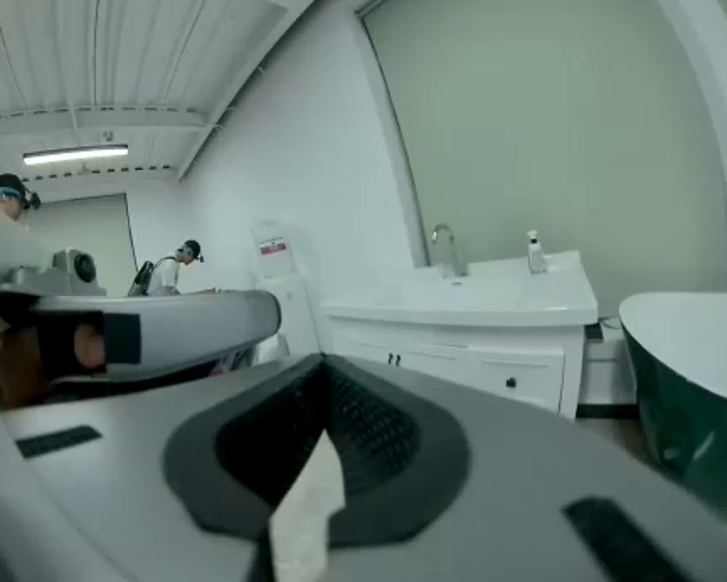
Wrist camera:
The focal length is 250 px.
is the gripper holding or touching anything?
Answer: No object clearly held; just a pale pointed strip at the dark textured part.
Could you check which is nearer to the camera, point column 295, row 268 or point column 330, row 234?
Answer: Point column 330, row 234
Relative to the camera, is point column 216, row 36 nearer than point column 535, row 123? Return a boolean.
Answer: False
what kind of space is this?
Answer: A white-walled room set up like a bathroom, with a sink vanity and a tub.
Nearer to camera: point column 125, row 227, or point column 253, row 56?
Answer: Point column 253, row 56
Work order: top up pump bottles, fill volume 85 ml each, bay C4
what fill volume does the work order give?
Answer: 85 ml each
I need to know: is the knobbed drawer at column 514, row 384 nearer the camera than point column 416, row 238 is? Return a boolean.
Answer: True
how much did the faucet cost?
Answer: Can't tell the price from a photo.
